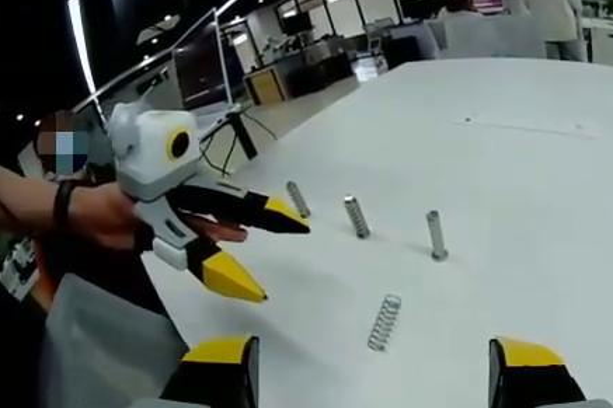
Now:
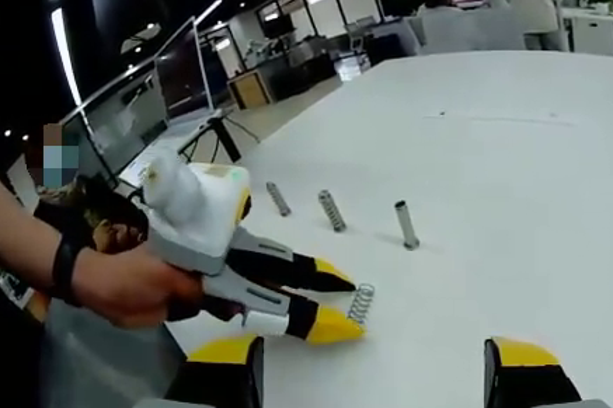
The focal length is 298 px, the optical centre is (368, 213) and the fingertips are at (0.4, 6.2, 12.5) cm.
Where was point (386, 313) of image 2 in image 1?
[411, 325]
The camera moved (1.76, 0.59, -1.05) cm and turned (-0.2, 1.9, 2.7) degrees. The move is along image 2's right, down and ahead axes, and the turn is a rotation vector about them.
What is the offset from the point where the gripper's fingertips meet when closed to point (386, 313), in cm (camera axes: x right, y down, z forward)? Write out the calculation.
Same point in image 1: (411, 325)
Lens distortion: too large to triangulate
Estimated depth: about 26.5 cm
Right of the camera: about 1.7 cm
Down from the camera: about 9.3 cm
From the fingertips = (right, down, depth) - fingertips = (1.7, 9.3, 26.5) - (0.4, 6.2, 12.5) = (1.3, 3.1, 14.0) cm
Would closing now pinch that exact spot? no
